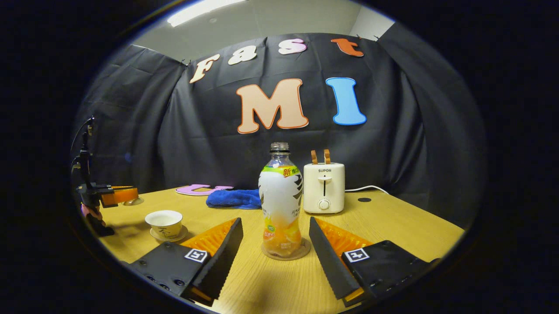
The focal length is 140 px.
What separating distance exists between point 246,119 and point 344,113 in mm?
531

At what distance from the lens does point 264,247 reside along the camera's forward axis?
0.701ft

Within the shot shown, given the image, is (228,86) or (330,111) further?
(228,86)

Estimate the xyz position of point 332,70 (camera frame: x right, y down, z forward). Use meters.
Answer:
(0.294, -0.574, 0.590)

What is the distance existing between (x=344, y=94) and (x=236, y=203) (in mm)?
737

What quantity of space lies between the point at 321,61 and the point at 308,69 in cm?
11.1

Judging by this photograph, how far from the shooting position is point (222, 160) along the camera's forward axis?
32.15 inches

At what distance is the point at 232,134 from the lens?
31.10 inches

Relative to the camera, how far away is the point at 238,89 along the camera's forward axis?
0.787m

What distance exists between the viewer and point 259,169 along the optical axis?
2.457ft

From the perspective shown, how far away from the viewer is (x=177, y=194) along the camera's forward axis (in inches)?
24.98

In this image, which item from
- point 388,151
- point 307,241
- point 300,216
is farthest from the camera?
point 388,151

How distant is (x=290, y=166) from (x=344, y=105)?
594 mm

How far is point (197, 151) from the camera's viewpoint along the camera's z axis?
2.945 feet

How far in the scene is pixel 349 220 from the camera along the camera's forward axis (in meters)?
0.314

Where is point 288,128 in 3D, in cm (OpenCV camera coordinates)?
(4.5, -18.5, 69.3)

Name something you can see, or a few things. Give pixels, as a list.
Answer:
- water bottle [281,200]

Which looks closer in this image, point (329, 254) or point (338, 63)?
point (329, 254)
